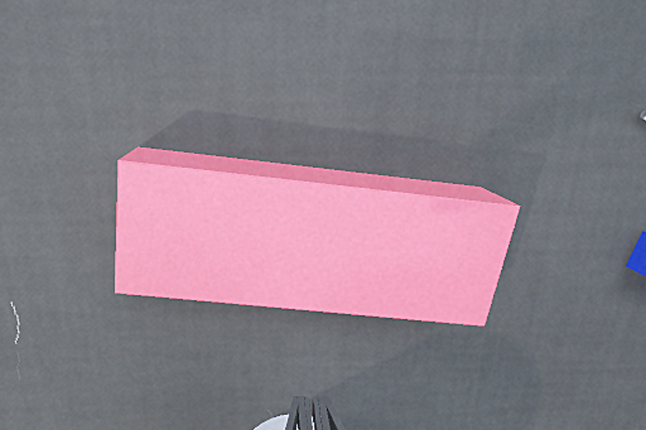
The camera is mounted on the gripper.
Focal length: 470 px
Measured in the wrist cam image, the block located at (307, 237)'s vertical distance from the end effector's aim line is 2 cm up.
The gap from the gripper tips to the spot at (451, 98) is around 14 cm.
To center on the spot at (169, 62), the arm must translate left.
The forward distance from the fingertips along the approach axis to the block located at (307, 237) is 7 cm.
